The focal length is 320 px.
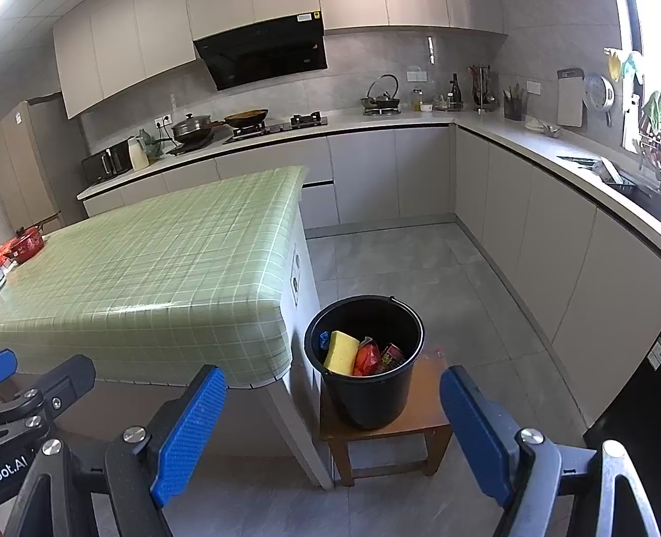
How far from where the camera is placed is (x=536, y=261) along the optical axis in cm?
122.5

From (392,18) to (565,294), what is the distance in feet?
6.311

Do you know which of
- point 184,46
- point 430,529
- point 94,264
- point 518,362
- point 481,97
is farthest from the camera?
point 481,97

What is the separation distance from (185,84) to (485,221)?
8.008 ft

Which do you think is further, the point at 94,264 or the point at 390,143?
the point at 390,143

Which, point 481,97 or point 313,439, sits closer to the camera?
point 313,439

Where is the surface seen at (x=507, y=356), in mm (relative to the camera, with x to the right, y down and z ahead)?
(796, 388, 1240)

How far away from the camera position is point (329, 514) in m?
0.825

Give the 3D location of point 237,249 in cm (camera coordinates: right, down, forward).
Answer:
(-16.6, -3.5, 55.8)

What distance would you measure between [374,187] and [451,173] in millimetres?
559

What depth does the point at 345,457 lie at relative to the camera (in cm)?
77.8

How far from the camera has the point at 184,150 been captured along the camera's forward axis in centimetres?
208.9

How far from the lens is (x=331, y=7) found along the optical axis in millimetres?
1576

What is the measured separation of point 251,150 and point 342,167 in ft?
1.986

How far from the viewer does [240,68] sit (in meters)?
1.979

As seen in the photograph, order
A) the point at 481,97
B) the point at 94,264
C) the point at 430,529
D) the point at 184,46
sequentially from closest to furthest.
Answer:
1. the point at 94,264
2. the point at 430,529
3. the point at 184,46
4. the point at 481,97

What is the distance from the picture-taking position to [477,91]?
2064 millimetres

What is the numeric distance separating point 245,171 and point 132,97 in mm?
1415

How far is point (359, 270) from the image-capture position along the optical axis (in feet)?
6.365

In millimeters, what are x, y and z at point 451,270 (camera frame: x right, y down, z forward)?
(717, 8, 1809)

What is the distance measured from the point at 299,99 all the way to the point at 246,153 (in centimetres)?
70.4

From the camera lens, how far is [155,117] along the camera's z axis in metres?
2.219

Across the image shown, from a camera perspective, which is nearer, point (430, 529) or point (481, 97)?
point (430, 529)
